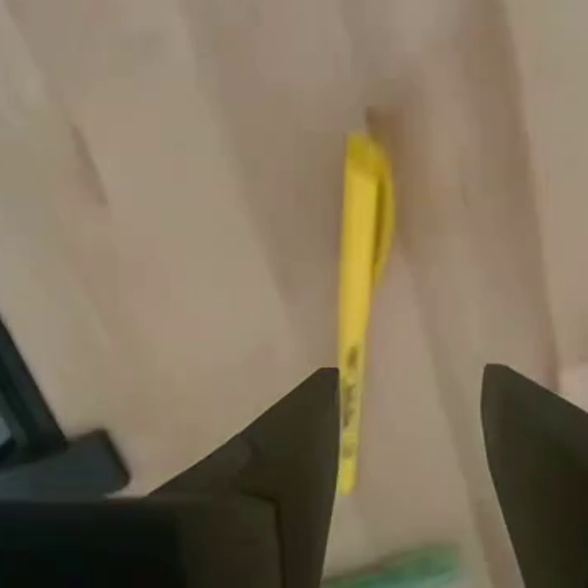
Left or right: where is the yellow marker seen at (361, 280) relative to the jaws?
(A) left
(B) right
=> (A)
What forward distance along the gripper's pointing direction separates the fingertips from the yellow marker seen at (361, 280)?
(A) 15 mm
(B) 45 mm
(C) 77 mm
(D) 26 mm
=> (C)
